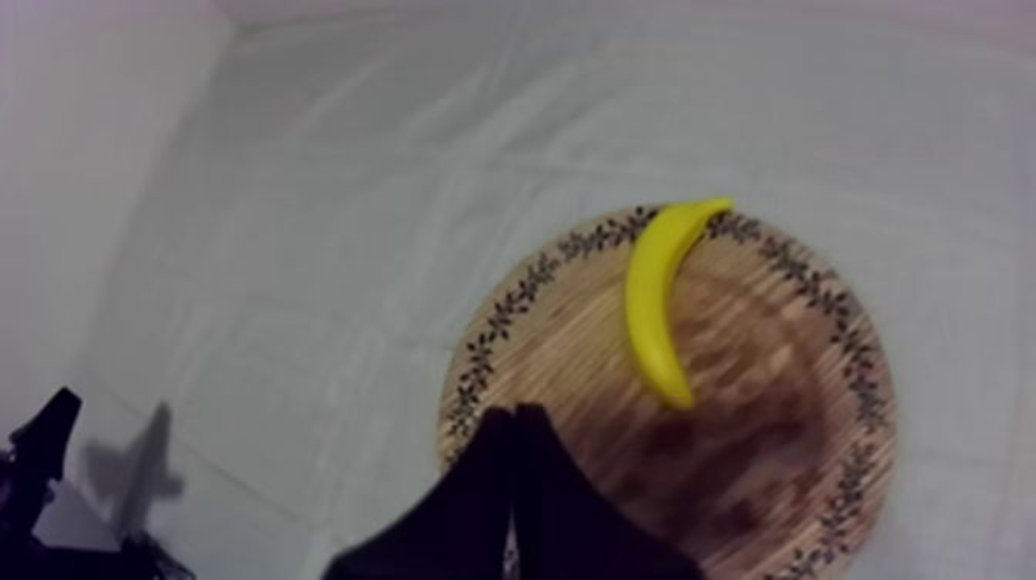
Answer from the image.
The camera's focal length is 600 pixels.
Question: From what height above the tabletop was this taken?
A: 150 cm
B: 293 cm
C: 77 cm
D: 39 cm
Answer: D

